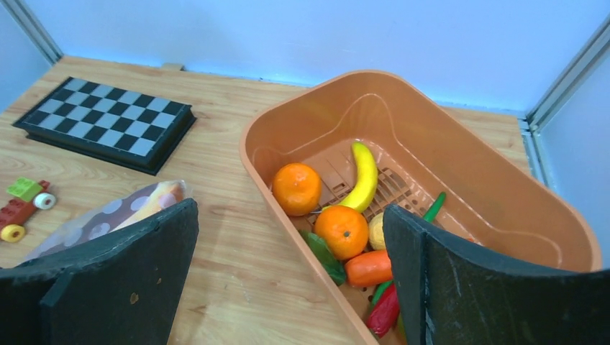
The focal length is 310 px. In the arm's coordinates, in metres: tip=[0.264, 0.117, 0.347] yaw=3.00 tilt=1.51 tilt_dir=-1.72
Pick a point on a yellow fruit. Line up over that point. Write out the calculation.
Yellow fruit: at (375, 224)
Where the gripper would land: (302, 329)
Error right in the image ≈ 0.105 m
Error up in the image ≈ 0.121 m
Image right, in the arm's axes = (cos(yaw), sin(yaw)) = (cos(3.00), sin(3.00)) = (-0.990, 0.141)
Image up, in the arm's axes = (-sin(yaw), cos(yaw)) = (-0.141, -0.990)
Move = error right × image right + error up × image up = 0.105 × (-0.990, 0.141) + 0.121 × (-0.141, -0.990) = (-0.121, -0.105) m
Target = tip + move = (0.264, 0.117) + (-0.121, -0.105) = (0.143, 0.012) m
Length of the move = √((-0.121)² + (-0.105)²) = 0.160 m
Lined up before moving (within 0.02 m)? 0.160 ≥ 0.02, so no
